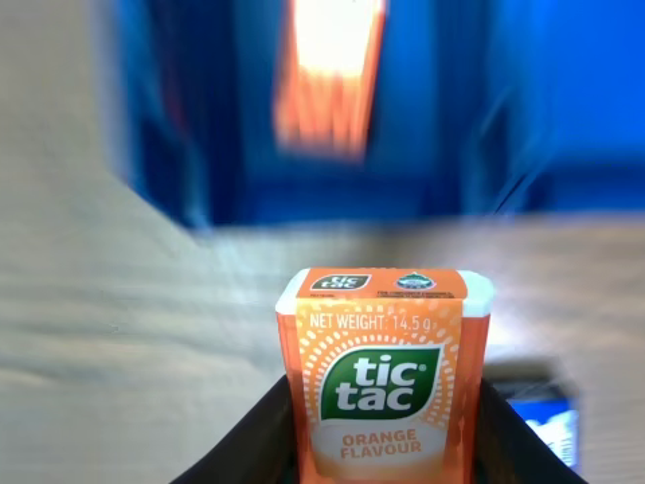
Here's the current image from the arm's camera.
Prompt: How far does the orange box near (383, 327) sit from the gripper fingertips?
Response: about 1.3in

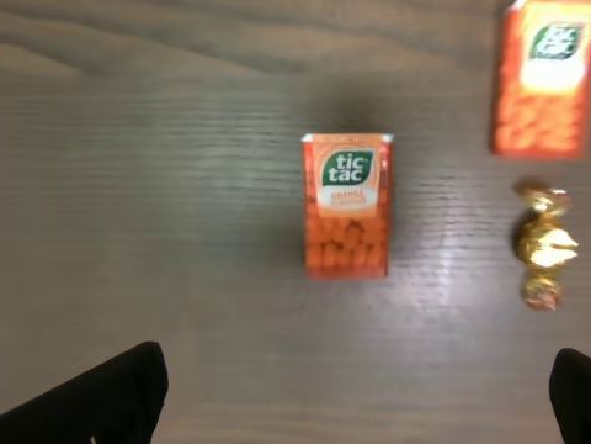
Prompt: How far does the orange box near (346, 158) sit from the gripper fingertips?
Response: about 3.7in

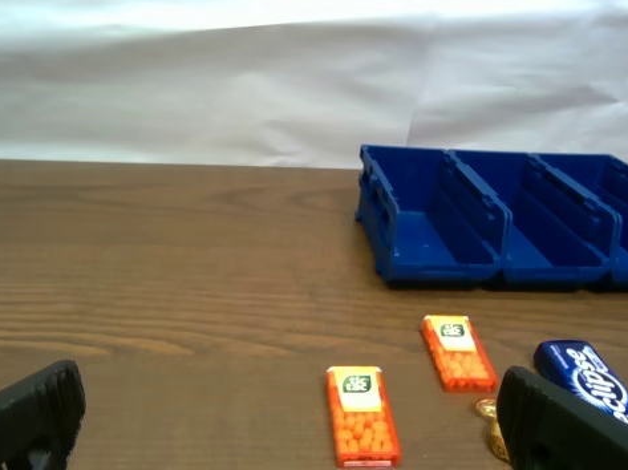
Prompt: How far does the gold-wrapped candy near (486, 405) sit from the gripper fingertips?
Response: about 10.0in

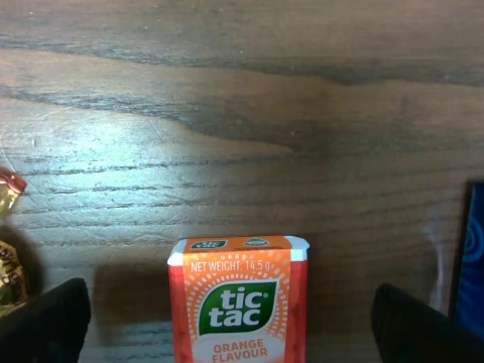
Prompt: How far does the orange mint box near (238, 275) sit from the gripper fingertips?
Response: about 0.6in

